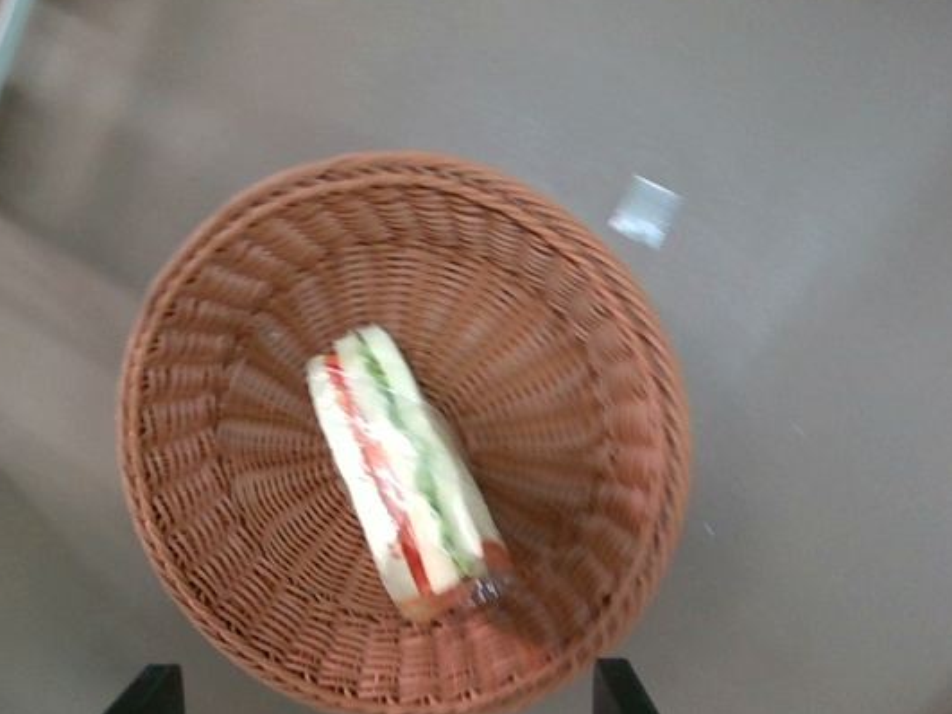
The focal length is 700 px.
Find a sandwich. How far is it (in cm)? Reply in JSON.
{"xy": [397, 483], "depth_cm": 30.8}
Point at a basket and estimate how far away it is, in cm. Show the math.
Location: (199, 549)
Edges: (119, 438), (687, 438)
Apparent size = 687 - 119 = 568 px
Actual size ≈ 29.1 cm
Distance from the camera = focal length * actual size / apparent size = 700 * 29.1 / 568 = 35.9 cm
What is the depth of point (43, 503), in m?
0.448
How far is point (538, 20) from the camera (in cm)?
35.9
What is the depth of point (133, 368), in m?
0.362
